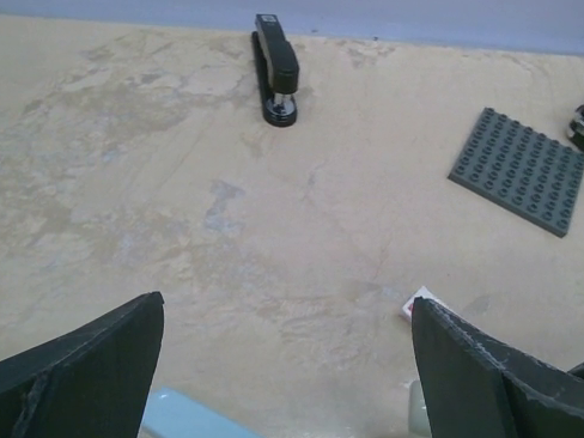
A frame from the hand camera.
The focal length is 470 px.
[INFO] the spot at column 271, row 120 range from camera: 19 inches
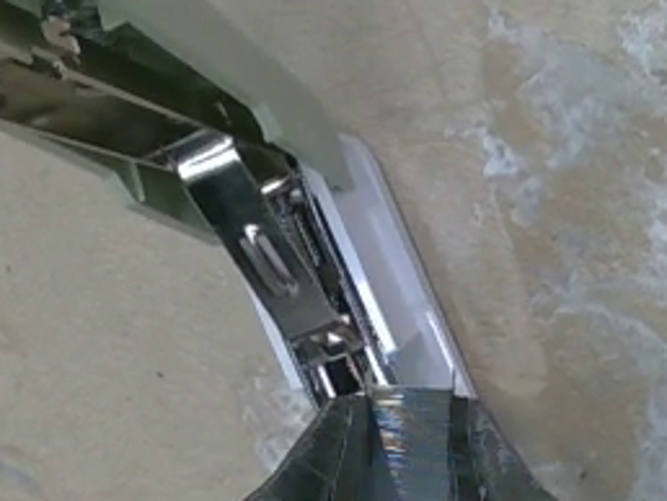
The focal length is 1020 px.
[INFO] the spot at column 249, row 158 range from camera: 6 inches
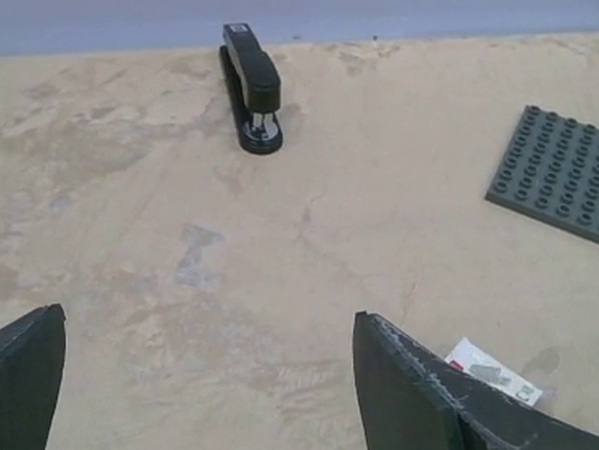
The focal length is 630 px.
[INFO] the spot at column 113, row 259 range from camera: 17 inches
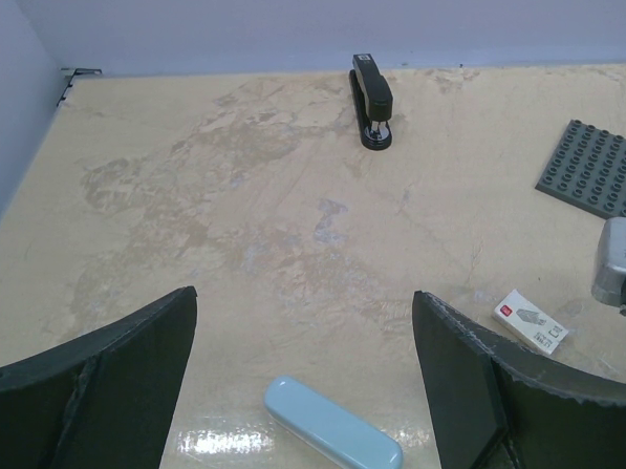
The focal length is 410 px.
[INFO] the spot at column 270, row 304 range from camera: 15 inches
